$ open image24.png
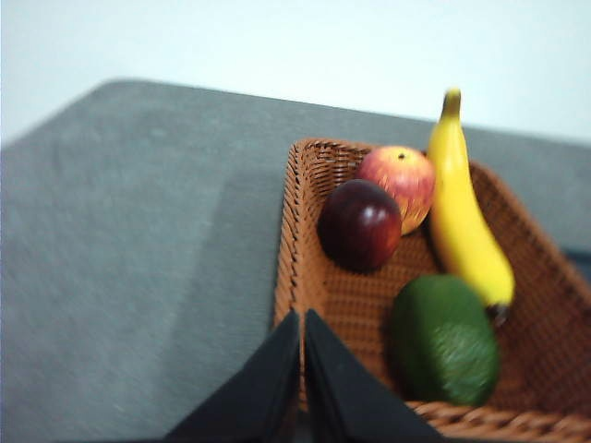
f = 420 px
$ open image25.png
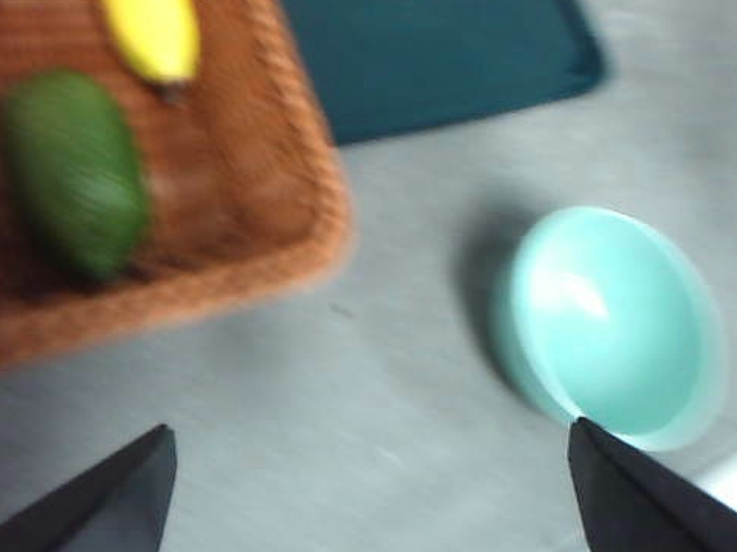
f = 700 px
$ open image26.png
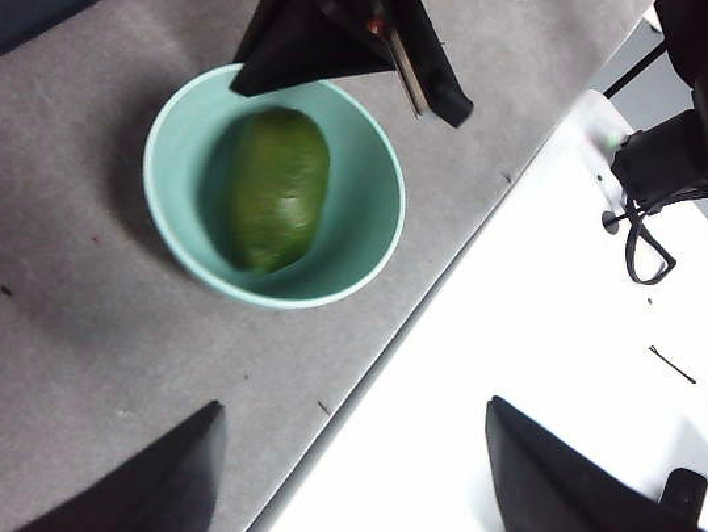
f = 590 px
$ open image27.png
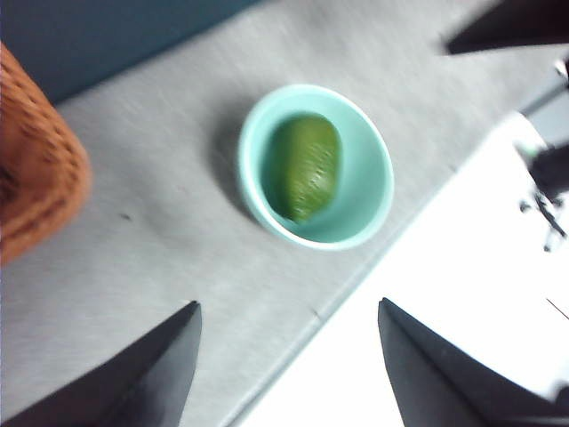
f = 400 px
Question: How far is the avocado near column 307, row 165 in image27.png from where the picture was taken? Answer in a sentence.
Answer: Along the camera's viewing axis, the avocado near column 307, row 165 in image27.png is 29.2 cm out.

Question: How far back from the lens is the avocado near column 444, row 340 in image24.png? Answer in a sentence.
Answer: The avocado near column 444, row 340 in image24.png has a depth from the camera of 21.8 cm.

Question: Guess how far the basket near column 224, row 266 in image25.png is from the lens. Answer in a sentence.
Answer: The estimated depth of the basket near column 224, row 266 in image25.png from the camera is 28.7 cm.

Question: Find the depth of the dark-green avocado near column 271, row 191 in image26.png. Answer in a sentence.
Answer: By my estimate, the dark-green avocado near column 271, row 191 in image26.png is 28.2 cm from the camera.

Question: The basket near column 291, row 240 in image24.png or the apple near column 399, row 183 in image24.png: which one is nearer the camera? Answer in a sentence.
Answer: Between the basket near column 291, row 240 in image24.png and the apple near column 399, row 183 in image24.png, the one more in the foreground is the basket.

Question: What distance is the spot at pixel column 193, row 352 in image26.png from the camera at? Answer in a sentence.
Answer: Looking through the camera, the spot at pixel column 193, row 352 in image26.png is about 29.1 cm away.

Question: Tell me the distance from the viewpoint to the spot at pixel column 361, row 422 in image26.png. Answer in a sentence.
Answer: From the lens, the spot at pixel column 361, row 422 in image26.png is about 32.5 cm away.

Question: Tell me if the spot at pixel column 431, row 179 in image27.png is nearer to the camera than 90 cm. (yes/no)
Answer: yes

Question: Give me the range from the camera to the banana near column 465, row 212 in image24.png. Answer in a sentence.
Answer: The distance from the camera to the banana near column 465, row 212 in image24.png is 33.9 cm.

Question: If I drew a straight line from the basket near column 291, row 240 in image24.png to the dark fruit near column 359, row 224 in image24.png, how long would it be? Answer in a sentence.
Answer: The vector from the basket near column 291, row 240 in image24.png to the dark fruit near column 359, row 224 in image24.png has a length of 6.2 cm.

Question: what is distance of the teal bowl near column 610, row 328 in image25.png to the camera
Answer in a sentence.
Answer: Measured from the camera, the teal bowl near column 610, row 328 in image25.png is 40.7 cm away.

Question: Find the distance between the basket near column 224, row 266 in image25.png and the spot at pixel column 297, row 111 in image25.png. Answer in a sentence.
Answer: The segment joining the basket near column 224, row 266 in image25.png and the spot at pixel column 297, row 111 in image25.png has a length of 7.7 cm.

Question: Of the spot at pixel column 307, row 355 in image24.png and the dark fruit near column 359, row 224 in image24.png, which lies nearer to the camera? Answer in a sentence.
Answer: Of the spot at pixel column 307, row 355 in image24.png and the dark fruit near column 359, row 224 in image24.png, the one in front from the camera's view is the spot at pixel column 307, row 355 in image24.png.

